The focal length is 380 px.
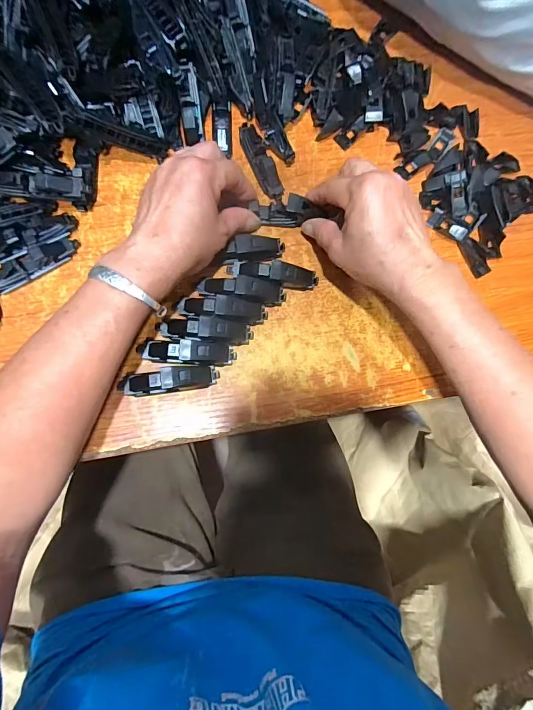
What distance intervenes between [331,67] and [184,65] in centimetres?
15.0

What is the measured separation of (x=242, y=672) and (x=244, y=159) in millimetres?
432

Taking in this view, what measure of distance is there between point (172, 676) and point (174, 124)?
440 millimetres

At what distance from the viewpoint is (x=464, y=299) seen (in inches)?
10.97

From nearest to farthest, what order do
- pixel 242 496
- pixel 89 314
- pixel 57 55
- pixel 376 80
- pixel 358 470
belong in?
pixel 89 314 → pixel 57 55 → pixel 376 80 → pixel 242 496 → pixel 358 470

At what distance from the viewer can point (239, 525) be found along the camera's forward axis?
1.590 feet

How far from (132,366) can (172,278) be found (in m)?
0.09

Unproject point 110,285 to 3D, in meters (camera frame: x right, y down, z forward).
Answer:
(-0.108, -0.048, 0.267)

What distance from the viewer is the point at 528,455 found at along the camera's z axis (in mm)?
268

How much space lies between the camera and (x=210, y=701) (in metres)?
0.24

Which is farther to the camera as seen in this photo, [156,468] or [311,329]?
[156,468]

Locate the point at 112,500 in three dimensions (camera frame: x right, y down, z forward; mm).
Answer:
(-162, 153, 404)

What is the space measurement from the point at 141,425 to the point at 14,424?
10.4 centimetres

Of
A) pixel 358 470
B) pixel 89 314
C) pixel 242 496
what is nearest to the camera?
pixel 89 314

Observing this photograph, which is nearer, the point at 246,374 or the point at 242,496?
the point at 246,374

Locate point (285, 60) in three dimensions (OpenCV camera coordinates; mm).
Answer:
(18, -281, 366)

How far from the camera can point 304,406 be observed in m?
0.34

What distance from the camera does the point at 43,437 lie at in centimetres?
24.2

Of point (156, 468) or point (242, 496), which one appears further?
point (242, 496)

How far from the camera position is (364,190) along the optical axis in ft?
0.94

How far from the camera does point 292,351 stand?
351 mm

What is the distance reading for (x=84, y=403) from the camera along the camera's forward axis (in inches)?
10.39

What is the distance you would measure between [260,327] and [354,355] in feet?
0.30
